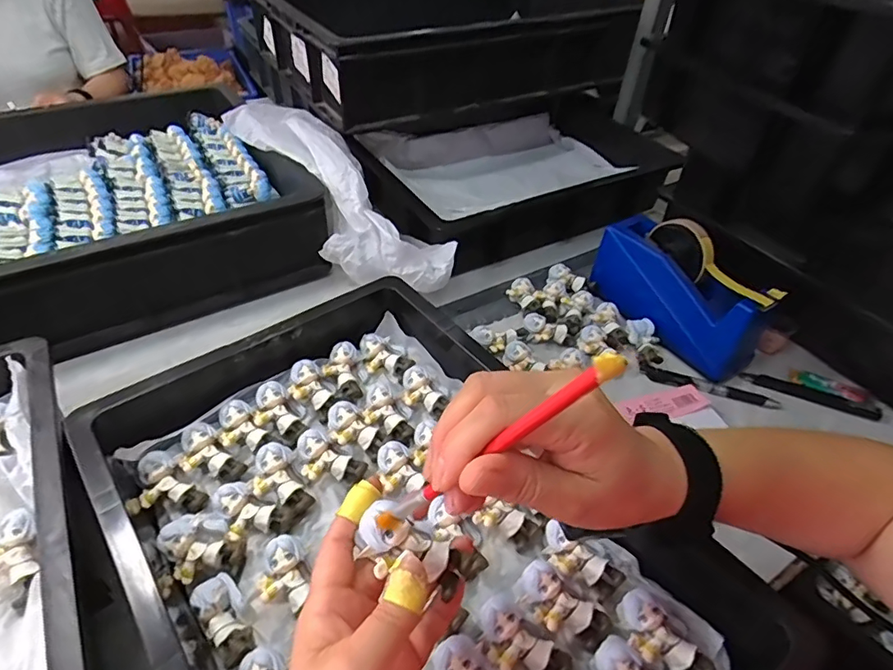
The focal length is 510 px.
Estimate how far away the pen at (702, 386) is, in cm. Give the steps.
Edges: (639, 367), (780, 408)
Physical span parallel to the image plane ≈ 15.7 cm
Apparent span = sqrt((780 - 639)^2 + (408 - 367)^2) = 147 px
Distance = focal length * physical span / apparent span = 510 * 15.7 / 147 = 54.5 cm
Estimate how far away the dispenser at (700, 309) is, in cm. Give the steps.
Edges: (599, 243), (757, 344)
Physical span parallel to the image plane ≈ 21.5 cm
Apparent span = sqrt((757 - 599)^2 + (344 - 243)^2) = 188 px
Distance = focal length * physical span / apparent span = 510 * 21.5 / 188 = 58.3 cm
